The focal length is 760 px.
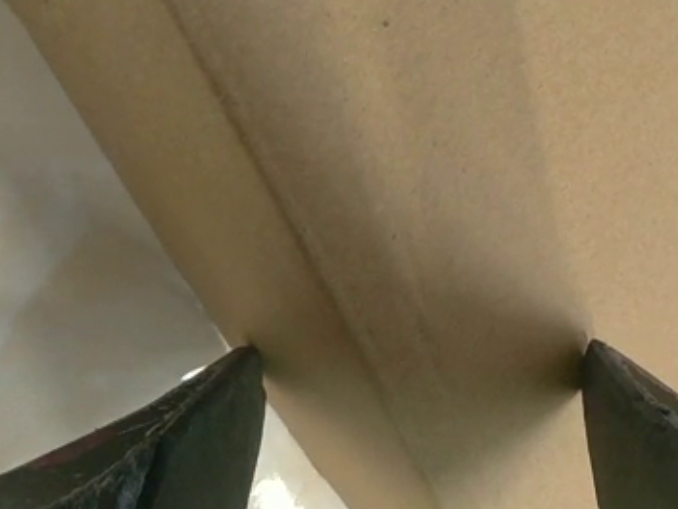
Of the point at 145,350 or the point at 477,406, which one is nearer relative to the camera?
the point at 477,406

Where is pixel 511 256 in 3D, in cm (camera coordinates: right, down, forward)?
(2.8, 0.0, 11.9)

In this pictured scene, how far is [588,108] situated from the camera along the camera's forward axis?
0.120m

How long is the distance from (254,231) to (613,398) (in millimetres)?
64

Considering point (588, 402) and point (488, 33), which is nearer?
point (488, 33)

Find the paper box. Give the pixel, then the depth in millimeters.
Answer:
(423,77), 100 millimeters

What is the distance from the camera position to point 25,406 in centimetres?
13.9

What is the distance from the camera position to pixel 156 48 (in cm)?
9.2

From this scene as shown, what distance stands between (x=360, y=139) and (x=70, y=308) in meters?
0.068

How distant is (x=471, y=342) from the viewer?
0.393 ft

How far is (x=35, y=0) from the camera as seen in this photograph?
11.0 cm

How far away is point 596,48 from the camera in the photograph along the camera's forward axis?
11.7 cm

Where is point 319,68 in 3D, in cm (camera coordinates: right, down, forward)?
(-0.2, -2.3, 9.2)

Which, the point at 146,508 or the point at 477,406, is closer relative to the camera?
the point at 146,508

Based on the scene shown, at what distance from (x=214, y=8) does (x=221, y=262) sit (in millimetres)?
51

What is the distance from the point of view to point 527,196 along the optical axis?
0.384ft

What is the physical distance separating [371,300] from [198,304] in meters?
0.056

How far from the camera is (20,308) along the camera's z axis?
13.4 cm
